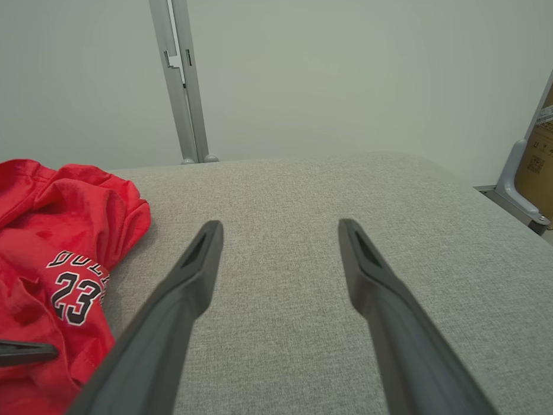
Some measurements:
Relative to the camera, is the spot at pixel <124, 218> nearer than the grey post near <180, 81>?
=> Yes
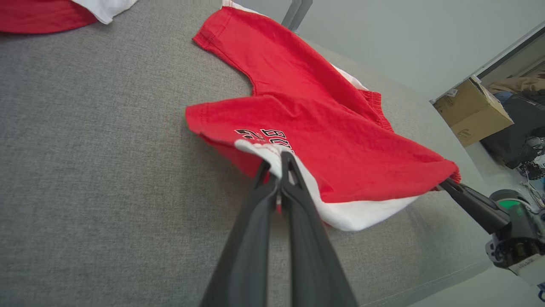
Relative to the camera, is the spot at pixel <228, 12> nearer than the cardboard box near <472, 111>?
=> Yes
